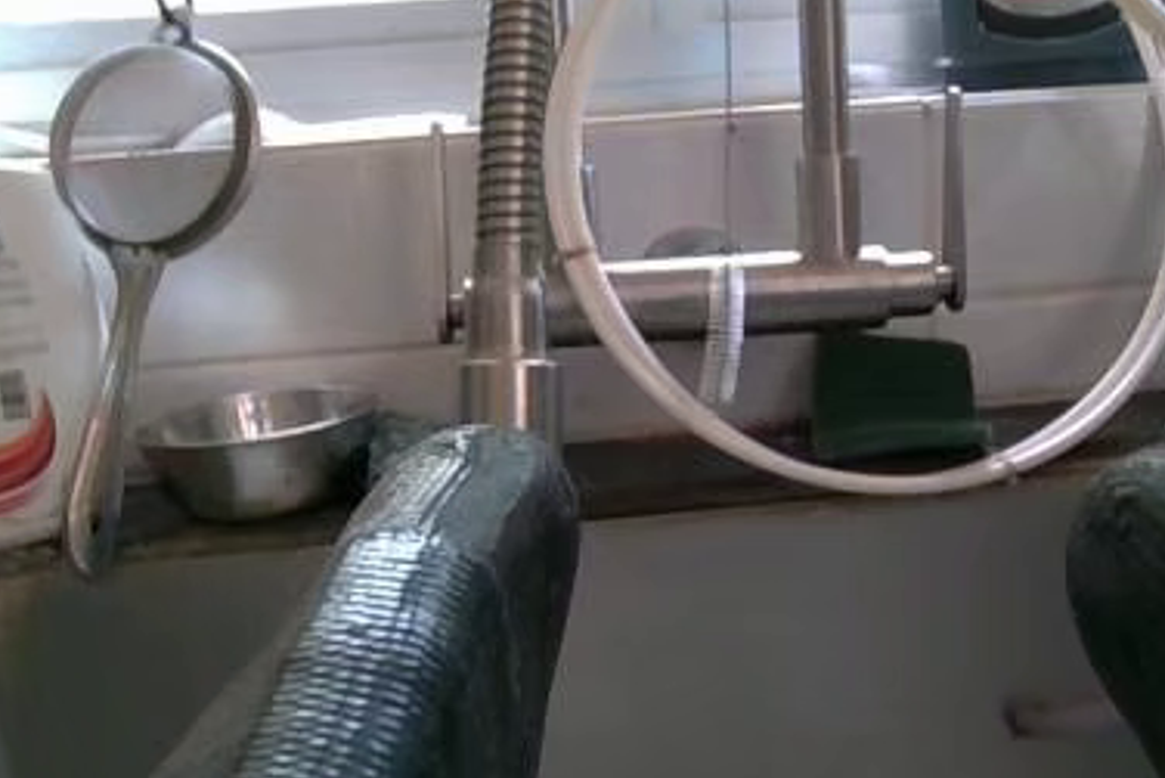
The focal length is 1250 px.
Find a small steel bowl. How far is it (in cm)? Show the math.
Location: (264, 447)
Opposite edges: (150, 463), (370, 448)
Size in pixels = sqrt((370 - 150)^2 + (463 - 448)^2) = 221 px
Real size ≈ 7.3 cm
Depth = focal length * real size / size in pixels = 1250 * 7.3 / 221 = 41.3 cm
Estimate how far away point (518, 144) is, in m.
0.275
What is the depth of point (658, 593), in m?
0.448
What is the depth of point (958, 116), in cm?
45.0
